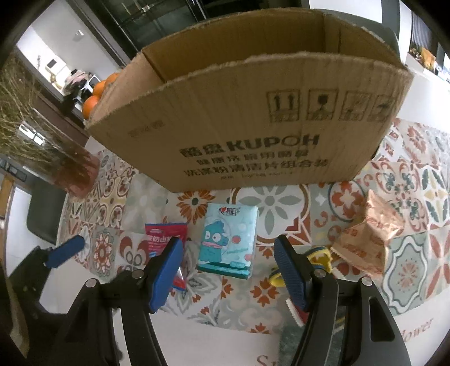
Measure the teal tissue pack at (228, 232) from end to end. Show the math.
Physical size ≈ 6.8 cm
Edges: (223, 274), (232, 204)
Size in pixels = sqrt((232 - 223)^2 + (274 - 204)^2) = 71 px
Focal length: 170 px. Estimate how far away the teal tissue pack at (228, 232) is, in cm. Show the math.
Depth = focal length * physical size / size in pixels = 170 * 6.8 / 71 = 16.3 cm
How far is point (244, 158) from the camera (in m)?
0.14
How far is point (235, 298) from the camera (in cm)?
16.1
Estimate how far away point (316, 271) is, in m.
0.07
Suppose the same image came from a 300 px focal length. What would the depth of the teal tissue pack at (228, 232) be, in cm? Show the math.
Depth = focal length * physical size / size in pixels = 300 * 6.8 / 71 = 28.7 cm
